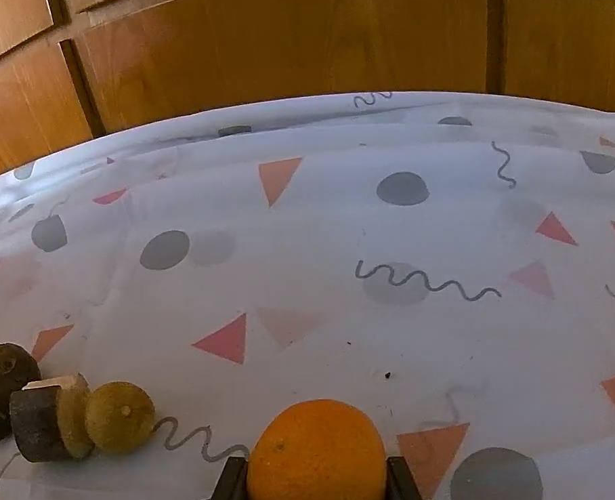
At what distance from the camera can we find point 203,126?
1.190ft

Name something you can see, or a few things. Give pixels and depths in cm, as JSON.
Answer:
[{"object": "patterned tablecloth", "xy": [392, 305], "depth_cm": 17.3}, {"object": "small yellow-green round fruit", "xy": [119, 417], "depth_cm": 12.1}]

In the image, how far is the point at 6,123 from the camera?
0.360 metres

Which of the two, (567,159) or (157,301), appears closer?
(157,301)

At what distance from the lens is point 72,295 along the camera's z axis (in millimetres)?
210

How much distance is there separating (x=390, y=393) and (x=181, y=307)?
0.349ft

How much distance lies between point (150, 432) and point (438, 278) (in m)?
0.138

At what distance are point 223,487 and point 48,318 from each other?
165 millimetres

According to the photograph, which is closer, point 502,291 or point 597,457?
point 597,457

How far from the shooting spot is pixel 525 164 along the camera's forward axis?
0.227 m

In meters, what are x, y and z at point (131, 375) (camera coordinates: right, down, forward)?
(-0.075, 0.050, 0.159)

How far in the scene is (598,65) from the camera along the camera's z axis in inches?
12.48

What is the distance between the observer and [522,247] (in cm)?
19.5

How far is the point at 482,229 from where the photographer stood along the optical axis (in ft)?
0.686

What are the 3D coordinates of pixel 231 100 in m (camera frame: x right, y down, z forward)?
(-0.070, -0.143, 0.371)

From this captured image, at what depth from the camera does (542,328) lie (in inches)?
5.98

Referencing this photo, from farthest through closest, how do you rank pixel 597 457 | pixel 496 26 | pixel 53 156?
1. pixel 53 156
2. pixel 496 26
3. pixel 597 457

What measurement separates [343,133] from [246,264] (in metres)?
0.161
